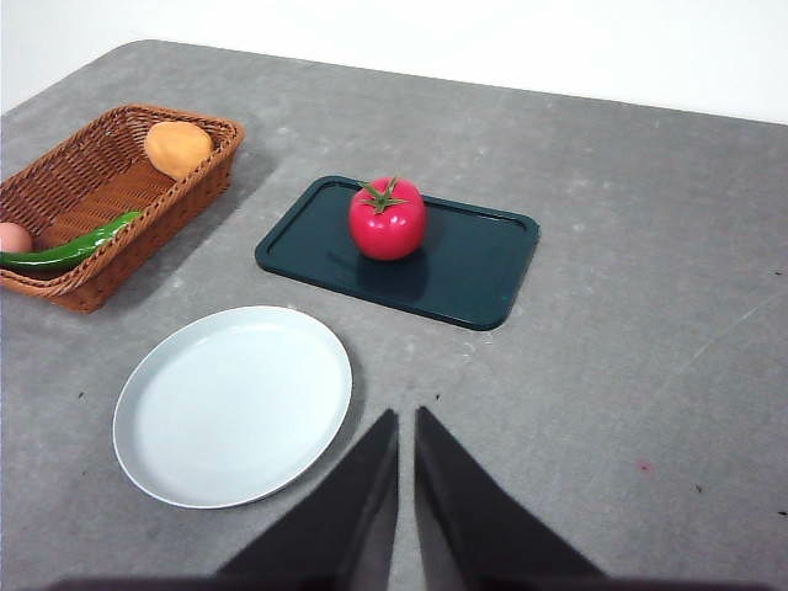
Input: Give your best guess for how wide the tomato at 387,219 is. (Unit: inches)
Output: 2.9 in
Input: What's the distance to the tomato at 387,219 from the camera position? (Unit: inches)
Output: 20.2 in
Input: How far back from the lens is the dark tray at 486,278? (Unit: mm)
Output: 533 mm
